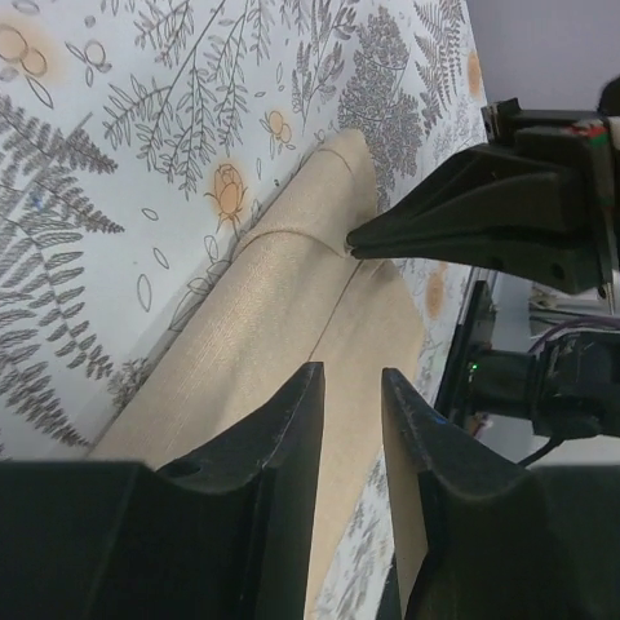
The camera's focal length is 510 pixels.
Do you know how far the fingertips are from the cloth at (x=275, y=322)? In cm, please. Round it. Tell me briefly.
approx 7 cm
